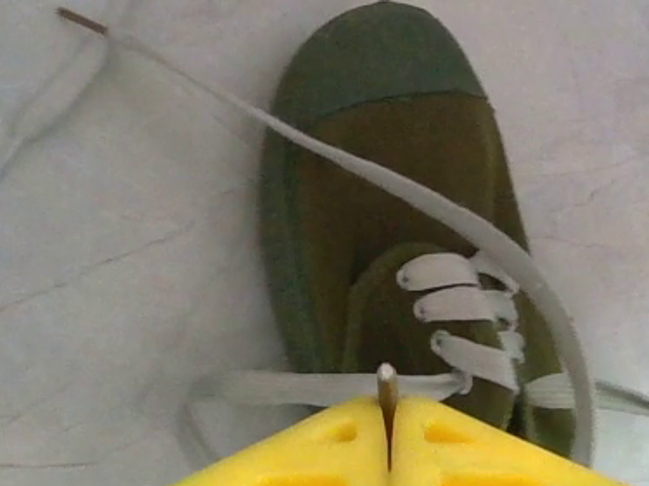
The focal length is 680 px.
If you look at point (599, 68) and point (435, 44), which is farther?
point (599, 68)

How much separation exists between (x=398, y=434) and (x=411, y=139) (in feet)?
0.512

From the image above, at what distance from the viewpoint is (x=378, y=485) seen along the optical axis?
0.232 ft

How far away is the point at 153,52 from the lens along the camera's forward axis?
0.226 meters

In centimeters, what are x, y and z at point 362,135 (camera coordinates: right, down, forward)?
(1.2, -3.5, 21.8)

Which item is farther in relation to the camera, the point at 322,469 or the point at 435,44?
the point at 435,44

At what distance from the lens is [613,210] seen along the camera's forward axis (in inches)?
13.24

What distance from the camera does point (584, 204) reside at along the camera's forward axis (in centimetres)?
32.6

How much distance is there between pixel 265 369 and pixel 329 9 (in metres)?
0.140

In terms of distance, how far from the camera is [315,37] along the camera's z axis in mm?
226

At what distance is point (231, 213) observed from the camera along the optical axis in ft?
0.765

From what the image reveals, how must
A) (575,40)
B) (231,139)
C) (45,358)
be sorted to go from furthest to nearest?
1. (575,40)
2. (231,139)
3. (45,358)

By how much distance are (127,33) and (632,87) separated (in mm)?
276

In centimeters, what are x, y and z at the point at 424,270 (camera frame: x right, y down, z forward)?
(3.0, 0.8, 20.3)

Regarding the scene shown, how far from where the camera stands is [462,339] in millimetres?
193

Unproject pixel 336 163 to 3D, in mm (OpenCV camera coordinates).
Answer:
(4, -25, 213)

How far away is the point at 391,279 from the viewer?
21.3 centimetres

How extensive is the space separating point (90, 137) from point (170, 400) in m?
0.084

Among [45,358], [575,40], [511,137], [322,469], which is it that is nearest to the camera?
[322,469]

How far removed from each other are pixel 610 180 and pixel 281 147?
20.3cm

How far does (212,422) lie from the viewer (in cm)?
22.1

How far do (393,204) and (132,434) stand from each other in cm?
10.3

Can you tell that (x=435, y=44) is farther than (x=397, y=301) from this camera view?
Yes
